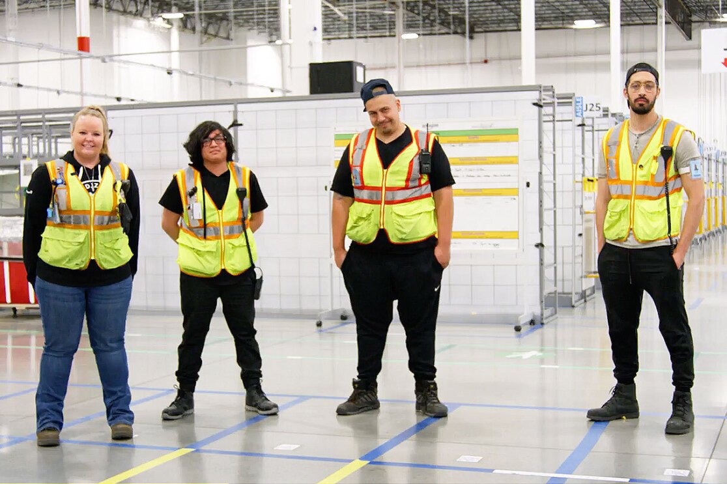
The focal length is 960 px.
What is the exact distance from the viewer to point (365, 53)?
105ft

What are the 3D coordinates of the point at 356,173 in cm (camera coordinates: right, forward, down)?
(-4, 504, -36)

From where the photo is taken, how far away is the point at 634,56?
30031mm

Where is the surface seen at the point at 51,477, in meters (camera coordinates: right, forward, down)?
(-1.34, 4.09, 1.01)

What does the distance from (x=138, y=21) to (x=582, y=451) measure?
2299cm

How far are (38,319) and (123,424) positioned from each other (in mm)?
6021

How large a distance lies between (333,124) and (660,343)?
376 centimetres

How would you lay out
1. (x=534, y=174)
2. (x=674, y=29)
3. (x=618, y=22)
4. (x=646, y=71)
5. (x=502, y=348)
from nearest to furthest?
(x=646, y=71) < (x=502, y=348) < (x=534, y=174) < (x=618, y=22) < (x=674, y=29)

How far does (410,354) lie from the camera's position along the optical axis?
520cm

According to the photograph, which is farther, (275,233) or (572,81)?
(572,81)

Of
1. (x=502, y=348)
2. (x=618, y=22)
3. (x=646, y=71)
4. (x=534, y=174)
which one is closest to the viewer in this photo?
(x=646, y=71)

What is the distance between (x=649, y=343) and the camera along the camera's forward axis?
786 centimetres

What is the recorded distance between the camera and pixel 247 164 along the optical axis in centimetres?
1020

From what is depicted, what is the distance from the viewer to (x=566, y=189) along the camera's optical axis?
36.9ft

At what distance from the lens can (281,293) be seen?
10211 mm

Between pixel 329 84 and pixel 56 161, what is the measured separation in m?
5.52

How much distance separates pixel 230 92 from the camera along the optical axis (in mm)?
27938

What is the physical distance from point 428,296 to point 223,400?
4.98ft

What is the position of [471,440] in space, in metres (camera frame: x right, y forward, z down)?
(0.53, 4.66, 0.97)

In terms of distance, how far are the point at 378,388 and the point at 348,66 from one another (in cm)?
459

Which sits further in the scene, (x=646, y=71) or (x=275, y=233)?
(x=275, y=233)

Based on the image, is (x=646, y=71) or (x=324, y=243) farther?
(x=324, y=243)

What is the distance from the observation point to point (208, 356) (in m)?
7.49
